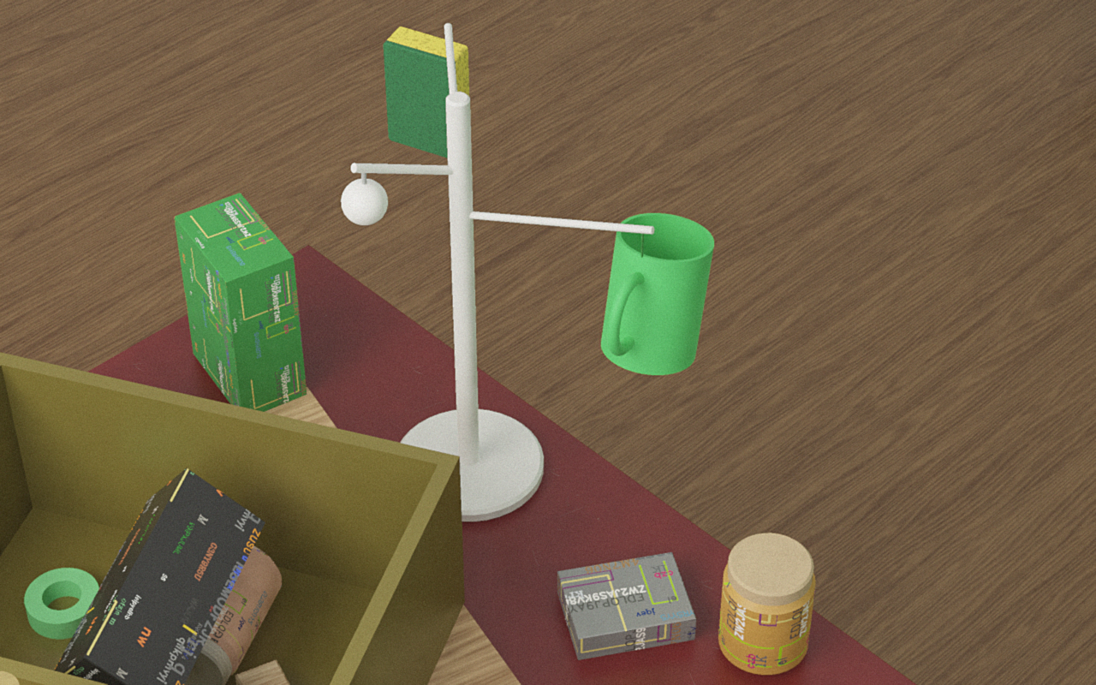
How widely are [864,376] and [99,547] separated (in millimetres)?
1563

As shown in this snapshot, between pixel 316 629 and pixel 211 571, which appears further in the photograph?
pixel 316 629

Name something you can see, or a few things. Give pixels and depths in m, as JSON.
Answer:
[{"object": "box", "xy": [241, 304], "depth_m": 1.925}, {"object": "ball", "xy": [364, 202], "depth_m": 1.685}]

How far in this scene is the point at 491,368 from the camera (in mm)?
3221

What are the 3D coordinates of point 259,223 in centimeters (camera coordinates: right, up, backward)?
(-25.2, 10.3, -195.6)

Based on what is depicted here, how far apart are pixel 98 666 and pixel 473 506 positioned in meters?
0.410

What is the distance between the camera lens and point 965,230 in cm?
345.4

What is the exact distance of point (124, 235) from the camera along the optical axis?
11.288 ft

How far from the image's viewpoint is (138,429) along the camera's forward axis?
181.4 cm

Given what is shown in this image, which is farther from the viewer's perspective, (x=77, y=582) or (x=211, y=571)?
(x=77, y=582)

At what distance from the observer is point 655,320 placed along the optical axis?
1742 millimetres

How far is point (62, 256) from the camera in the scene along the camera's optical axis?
3.404 m

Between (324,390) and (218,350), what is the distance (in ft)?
0.350

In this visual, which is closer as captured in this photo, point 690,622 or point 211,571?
point 211,571

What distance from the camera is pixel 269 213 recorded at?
3481 mm

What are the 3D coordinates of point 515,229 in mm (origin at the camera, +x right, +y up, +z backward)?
(-49, 173, -3453)

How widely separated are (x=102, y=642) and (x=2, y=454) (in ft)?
0.953

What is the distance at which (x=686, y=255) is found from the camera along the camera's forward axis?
178.7cm
